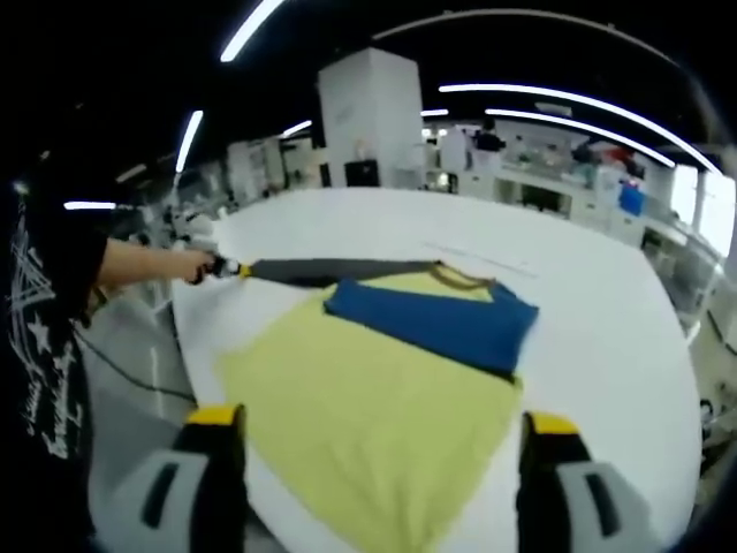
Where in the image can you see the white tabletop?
(599, 334)

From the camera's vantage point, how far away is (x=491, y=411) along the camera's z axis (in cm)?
21.5

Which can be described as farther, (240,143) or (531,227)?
(240,143)

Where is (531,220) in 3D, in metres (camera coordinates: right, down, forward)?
(0.562, -0.286, 0.728)

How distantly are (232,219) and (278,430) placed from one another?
148.0 centimetres

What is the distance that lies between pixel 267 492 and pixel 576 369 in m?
0.388

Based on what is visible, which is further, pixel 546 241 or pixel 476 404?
pixel 546 241

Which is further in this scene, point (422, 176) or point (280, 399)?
point (422, 176)

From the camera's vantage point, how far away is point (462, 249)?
21.47 inches

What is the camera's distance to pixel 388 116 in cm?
237.1

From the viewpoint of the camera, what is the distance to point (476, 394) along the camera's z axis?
0.236 m

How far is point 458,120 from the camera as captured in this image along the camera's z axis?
473.4cm

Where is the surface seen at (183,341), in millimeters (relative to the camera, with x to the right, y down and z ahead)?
(-379, 84, 351)

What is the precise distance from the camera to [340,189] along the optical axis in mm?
1525

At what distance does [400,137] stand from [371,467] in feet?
10.818

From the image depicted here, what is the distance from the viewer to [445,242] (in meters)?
0.584

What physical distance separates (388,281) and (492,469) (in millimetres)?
349

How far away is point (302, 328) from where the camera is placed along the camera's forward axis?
35.8cm
